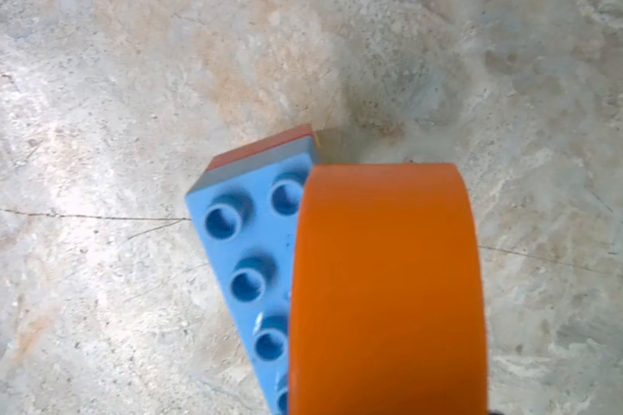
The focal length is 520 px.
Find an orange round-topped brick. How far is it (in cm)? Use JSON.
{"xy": [390, 390], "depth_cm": 7.8}
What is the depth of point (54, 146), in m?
0.22
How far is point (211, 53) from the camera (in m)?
0.23
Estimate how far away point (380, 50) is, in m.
0.24
